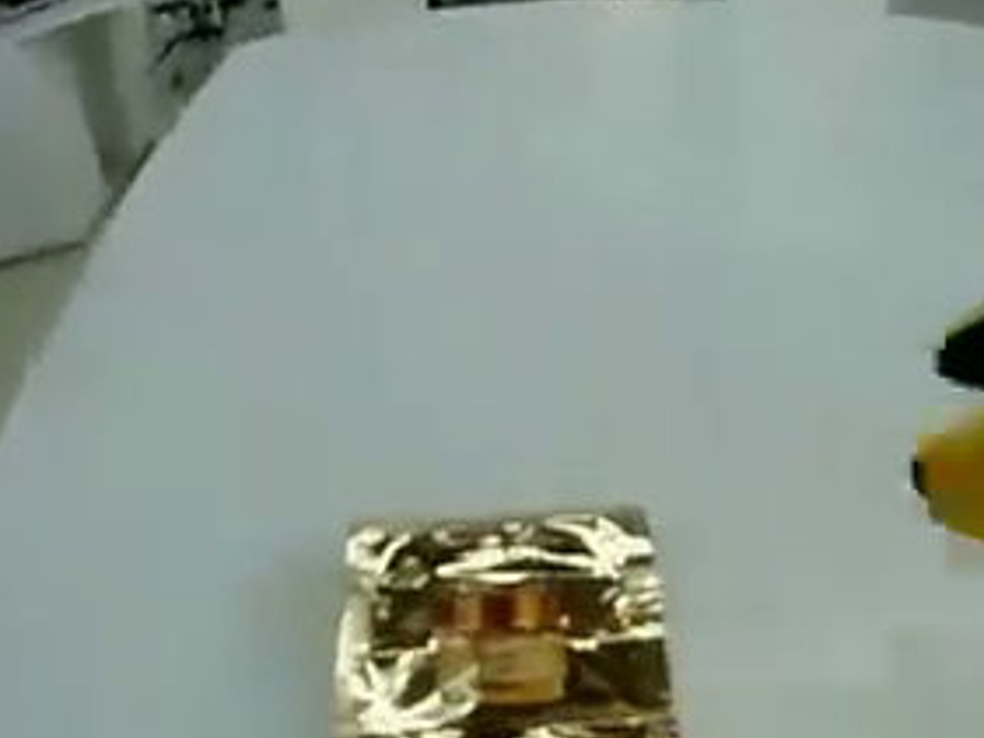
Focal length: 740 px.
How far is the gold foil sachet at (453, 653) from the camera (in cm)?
14.6
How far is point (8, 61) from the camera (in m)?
1.53
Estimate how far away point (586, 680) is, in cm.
13.4
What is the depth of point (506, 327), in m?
0.22
